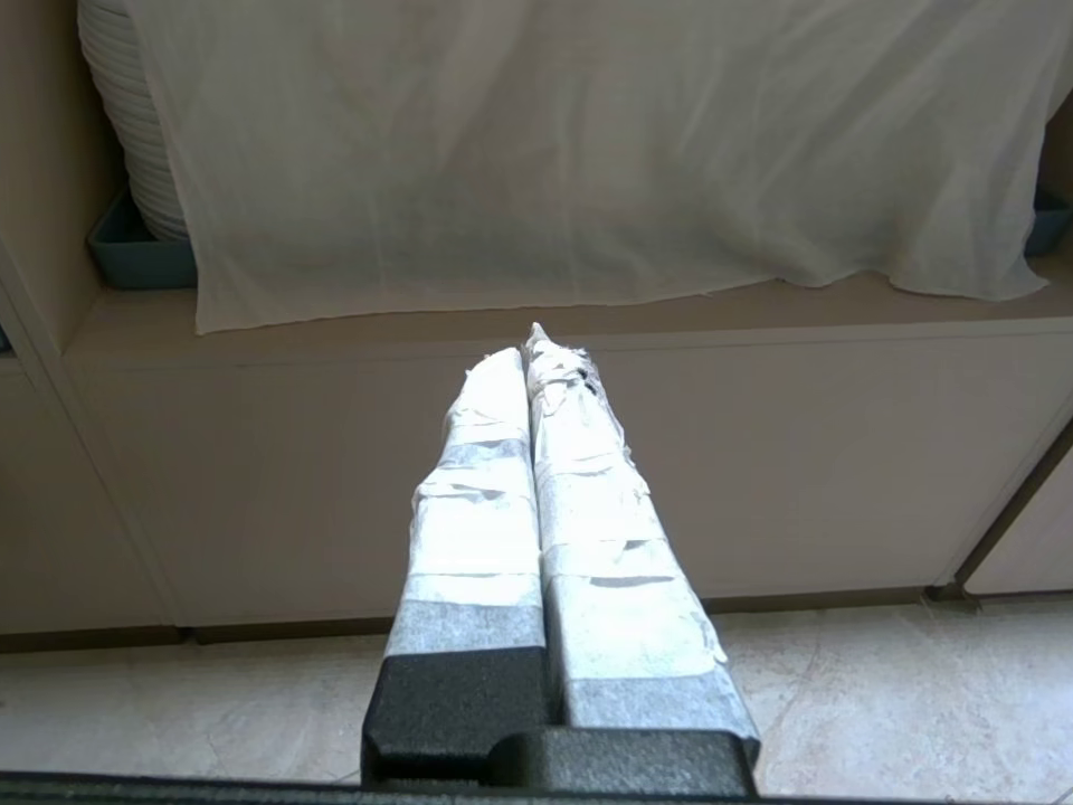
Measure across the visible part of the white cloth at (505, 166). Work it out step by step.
Actual span ≈ 62.4 cm
Opposite edges: (171, 166), (1036, 166)
Span in the image = 1036 − 171 = 865 px
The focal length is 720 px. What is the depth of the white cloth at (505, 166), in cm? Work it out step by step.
Distance from the camera = focal length × actual span ÷ span in the image = 720 × 62.4 ÷ 865 = 51.9 cm
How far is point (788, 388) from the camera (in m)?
0.561
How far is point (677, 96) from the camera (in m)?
0.497
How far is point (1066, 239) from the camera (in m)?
0.575
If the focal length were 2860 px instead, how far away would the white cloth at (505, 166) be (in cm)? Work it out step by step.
Distance from the camera = focal length × actual span ÷ span in the image = 2860 × 62.4 ÷ 865 = 206.3 cm
